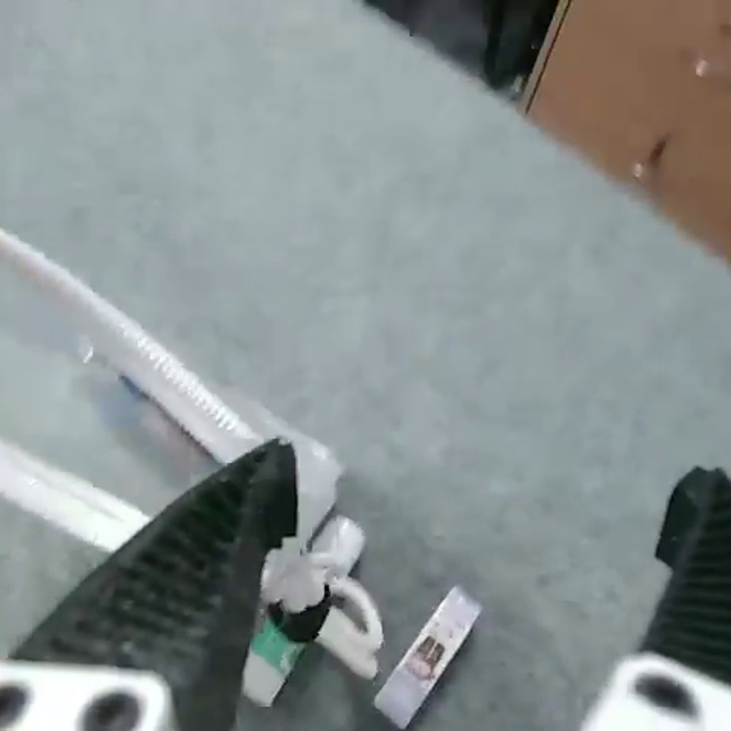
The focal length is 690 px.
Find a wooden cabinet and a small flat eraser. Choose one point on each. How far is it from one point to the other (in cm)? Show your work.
Wooden cabinet: at (696, 108), depth ~ 105.3 cm
Small flat eraser: at (428, 660), depth ~ 29.1 cm
Gap in the image plane ~ 70.3 cm
Depth gap = 105.3 - 29.1 = 76.2 cm
Straight-line distance = sqrt(gap in the image plane**2 + depth gap**2) = sqrt(70.3**2 + 76.2**2) = 103.7 cm
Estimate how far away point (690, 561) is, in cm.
9.6
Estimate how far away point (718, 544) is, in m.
0.099
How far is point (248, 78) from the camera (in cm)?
50.9
